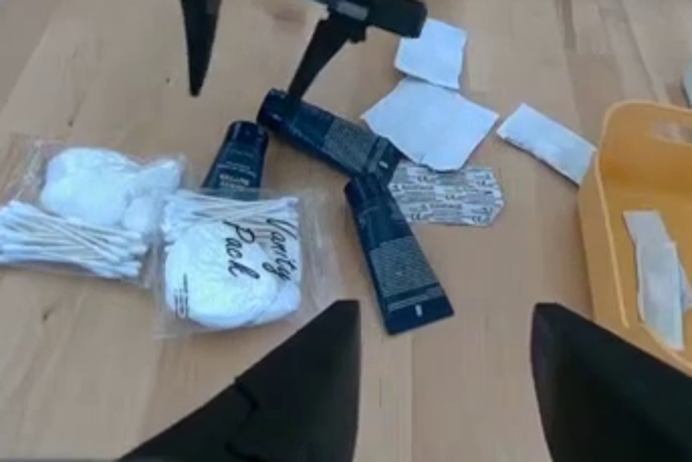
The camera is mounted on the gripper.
Prompt: What's the along-axis gap between the gripper tips and the dark blue shave butter tube @ (416,305)?
1) 46.1 cm 2) 26.0 cm
Response: 2

